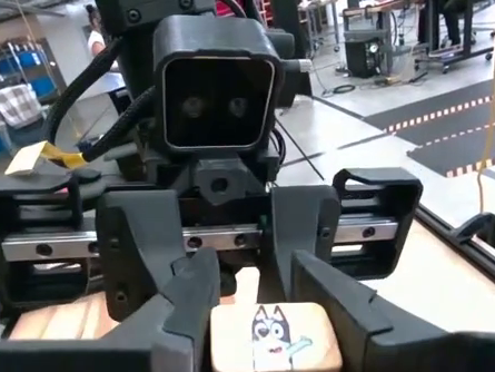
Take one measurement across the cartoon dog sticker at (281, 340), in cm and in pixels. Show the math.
Physical size ≈ 1.2 cm
Endpoints: (280, 309), (283, 369)
Size in pixels = √((283 - 280)² + (369 - 309)²) = 60 px
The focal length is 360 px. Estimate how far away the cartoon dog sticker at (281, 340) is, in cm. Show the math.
Distance = focal length · physical size / size in pixels = 360 · 1.2 / 60 = 7.2 cm
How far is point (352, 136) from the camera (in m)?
3.018
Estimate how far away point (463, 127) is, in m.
2.641
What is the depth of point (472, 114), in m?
2.796
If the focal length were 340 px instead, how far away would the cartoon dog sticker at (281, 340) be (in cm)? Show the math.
Distance = focal length · physical size / size in pixels = 340 · 1.2 / 60 = 6.8 cm
